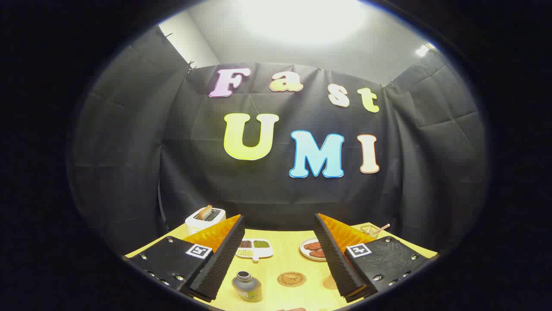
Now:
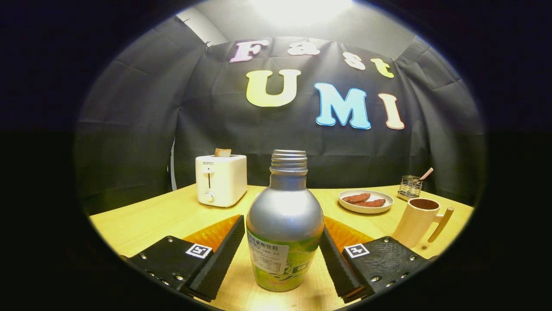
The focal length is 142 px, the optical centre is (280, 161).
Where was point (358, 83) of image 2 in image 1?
[338, 124]
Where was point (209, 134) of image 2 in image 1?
[191, 179]
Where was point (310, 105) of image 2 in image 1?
[285, 156]
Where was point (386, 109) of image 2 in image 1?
[363, 153]
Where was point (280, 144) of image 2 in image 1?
[255, 194]
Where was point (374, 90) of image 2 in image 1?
[354, 130]
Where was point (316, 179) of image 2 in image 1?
[287, 224]
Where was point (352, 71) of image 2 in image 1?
[335, 109]
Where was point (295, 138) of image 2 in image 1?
[268, 189]
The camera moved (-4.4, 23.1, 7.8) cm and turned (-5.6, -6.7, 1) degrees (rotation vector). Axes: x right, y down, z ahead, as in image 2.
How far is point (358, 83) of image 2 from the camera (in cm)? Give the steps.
In image 1: (338, 124)
Lens distortion: too large to triangulate
Depth by eye ≈ 67.2 cm
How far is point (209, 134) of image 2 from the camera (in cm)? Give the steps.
In image 1: (191, 179)
Lens distortion: too large to triangulate
Depth by eye ≈ 71.0 cm
